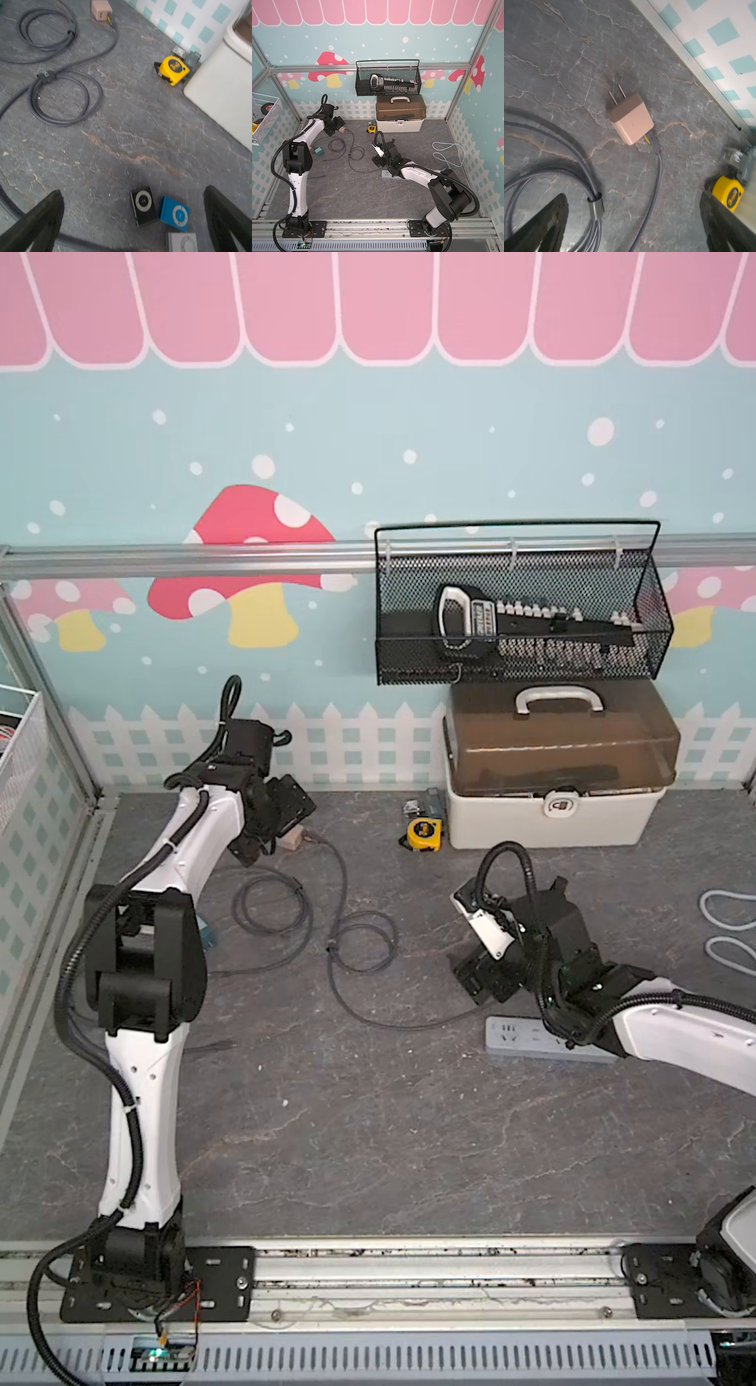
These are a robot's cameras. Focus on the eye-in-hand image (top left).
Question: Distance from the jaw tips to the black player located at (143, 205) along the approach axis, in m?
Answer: 0.061 metres

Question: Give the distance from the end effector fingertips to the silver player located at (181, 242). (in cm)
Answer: 14.6 centimetres

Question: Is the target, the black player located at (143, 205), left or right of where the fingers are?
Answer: right

